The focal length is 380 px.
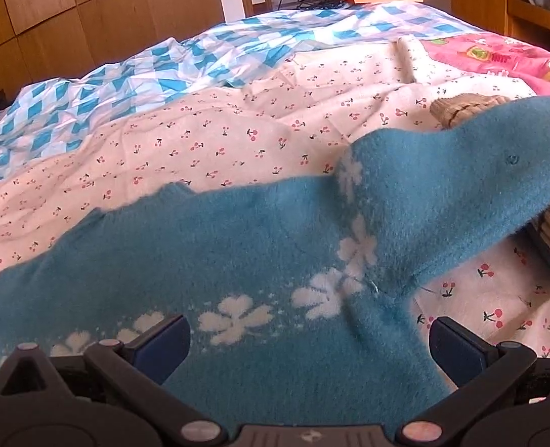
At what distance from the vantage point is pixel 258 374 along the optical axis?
0.238 m

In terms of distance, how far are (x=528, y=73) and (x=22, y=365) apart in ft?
2.320

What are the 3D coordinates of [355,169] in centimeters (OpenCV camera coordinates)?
(6.8, -4.6, 31.3)

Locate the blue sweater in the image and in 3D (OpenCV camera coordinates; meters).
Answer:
(257, 245), at (-0.015, 0.019, 0.325)

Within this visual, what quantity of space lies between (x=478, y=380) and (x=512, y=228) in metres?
0.192

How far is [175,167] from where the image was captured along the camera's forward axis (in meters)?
0.463

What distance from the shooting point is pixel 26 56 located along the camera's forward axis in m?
1.684

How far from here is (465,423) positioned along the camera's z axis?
5.7cm

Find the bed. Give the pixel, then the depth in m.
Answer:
(206, 123), 0.486 m

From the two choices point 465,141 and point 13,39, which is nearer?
point 465,141

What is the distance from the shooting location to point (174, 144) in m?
0.489

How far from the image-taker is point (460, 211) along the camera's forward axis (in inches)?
9.52

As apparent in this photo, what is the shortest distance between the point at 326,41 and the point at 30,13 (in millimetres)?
1890

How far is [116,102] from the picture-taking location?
27.08 inches

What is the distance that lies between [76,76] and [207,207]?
206.5 cm

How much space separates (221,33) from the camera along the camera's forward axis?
3.257ft

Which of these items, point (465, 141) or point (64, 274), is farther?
point (64, 274)

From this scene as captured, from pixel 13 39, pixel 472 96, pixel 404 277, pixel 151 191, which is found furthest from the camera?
pixel 13 39

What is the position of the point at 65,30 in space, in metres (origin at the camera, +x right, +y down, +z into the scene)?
(-1.220, -1.091, 1.701)
